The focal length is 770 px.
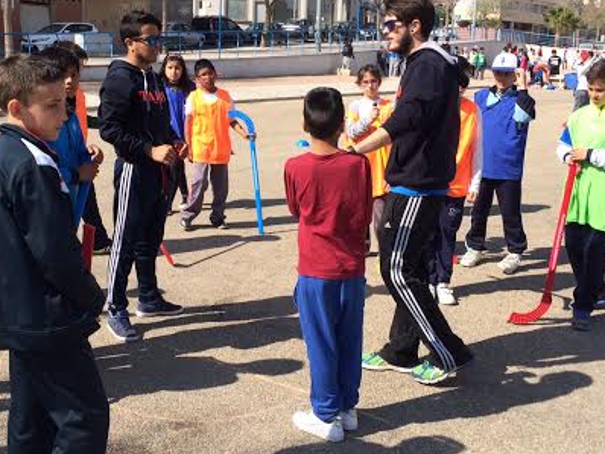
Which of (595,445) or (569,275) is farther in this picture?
(569,275)

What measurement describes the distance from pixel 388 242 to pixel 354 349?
0.71m

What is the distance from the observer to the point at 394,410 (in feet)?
12.8

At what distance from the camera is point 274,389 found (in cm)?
406

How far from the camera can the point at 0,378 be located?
13.1 feet

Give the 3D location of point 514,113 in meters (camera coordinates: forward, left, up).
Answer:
(6.13, -1.65, 0.90)

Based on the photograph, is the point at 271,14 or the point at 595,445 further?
the point at 271,14

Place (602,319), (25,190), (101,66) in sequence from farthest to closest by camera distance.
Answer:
(101,66)
(602,319)
(25,190)

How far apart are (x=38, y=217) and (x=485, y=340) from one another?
325 cm

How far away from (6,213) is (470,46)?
45216mm

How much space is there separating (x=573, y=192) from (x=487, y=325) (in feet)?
3.31

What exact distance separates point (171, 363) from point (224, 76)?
26.8 metres

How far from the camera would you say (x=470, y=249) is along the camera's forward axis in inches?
257

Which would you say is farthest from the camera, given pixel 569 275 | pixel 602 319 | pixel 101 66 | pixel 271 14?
pixel 271 14

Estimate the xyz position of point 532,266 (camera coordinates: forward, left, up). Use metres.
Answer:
(6.51, -1.88, -0.32)

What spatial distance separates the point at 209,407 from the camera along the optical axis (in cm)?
382

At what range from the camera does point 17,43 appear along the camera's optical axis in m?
30.0

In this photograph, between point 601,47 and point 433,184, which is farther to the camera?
point 601,47

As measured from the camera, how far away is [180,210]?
26.3ft

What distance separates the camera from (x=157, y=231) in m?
4.78

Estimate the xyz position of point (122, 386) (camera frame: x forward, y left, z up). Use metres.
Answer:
(4.02, 0.95, -0.84)

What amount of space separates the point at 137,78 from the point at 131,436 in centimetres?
208

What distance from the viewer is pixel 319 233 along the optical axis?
339 cm
